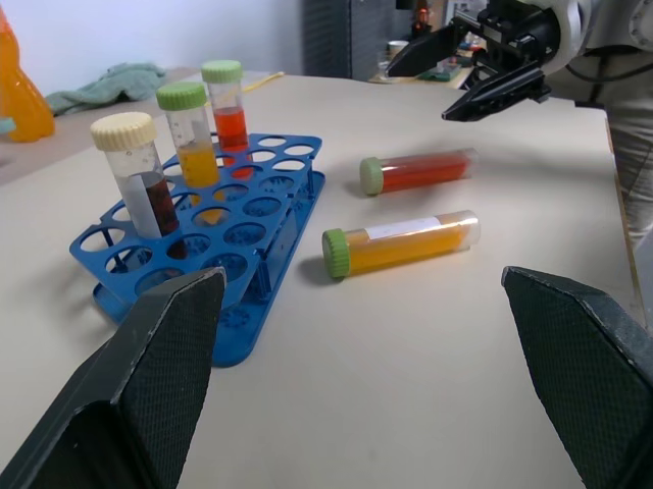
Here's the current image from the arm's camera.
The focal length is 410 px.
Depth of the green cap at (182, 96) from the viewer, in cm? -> 27.2cm
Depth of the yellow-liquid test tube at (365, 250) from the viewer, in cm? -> 27.4cm
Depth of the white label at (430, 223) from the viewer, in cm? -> 28.9cm
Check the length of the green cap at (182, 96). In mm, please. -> 31mm
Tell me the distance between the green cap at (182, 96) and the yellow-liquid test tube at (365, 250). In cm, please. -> 16.2cm
